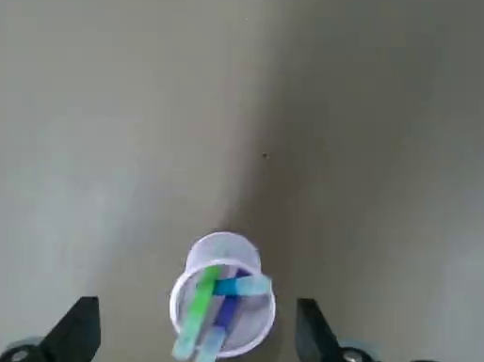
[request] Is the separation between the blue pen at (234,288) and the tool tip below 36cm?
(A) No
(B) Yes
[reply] B
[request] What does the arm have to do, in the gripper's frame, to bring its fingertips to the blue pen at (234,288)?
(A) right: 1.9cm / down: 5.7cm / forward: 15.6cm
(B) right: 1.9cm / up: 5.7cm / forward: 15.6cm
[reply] A
